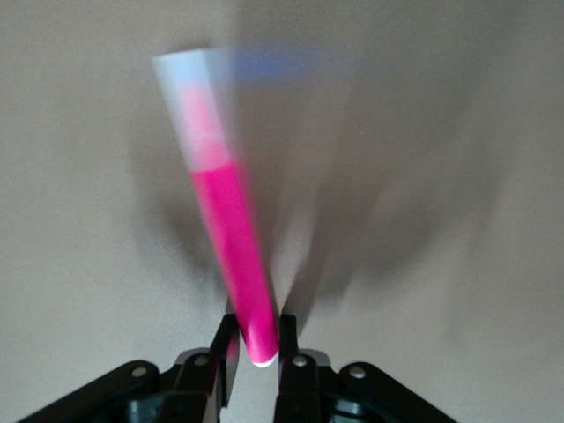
- How far apart are the spot at pixel (x=298, y=218) and the spot at pixel (x=183, y=241) in real space, point to point? Reply in plain English.
- About 1.9 in, straight-line.
- How far apart are the spot at pixel (x=490, y=103) and the spot at pixel (x=168, y=23) in real space, point to point? Reply in plain English.
- About 4.2 in, straight-line.
- How far apart are the spot at pixel (x=303, y=261) and the spot at pixel (x=507, y=152) in real space, point to point? Reply in plain English.
- About 3.4 in, straight-line.
